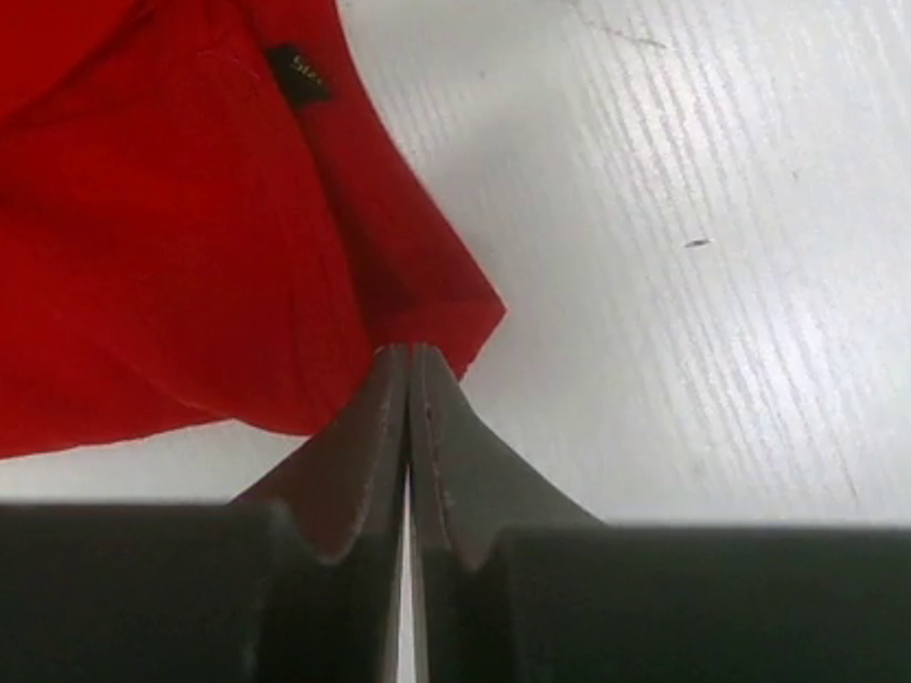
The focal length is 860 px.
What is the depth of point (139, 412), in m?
0.232
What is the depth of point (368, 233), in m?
0.220
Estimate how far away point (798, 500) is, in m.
0.222
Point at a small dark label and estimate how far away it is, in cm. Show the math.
Location: (298, 73)
Edges: (282, 44), (312, 103)
Size in pixels = √((312 − 282)² + (103 − 44)²) = 66 px
Actual size ≈ 1.6 cm
Depth = focal length × actual size ÷ size in pixels = 860 × 1.6 ÷ 66 = 20.8 cm
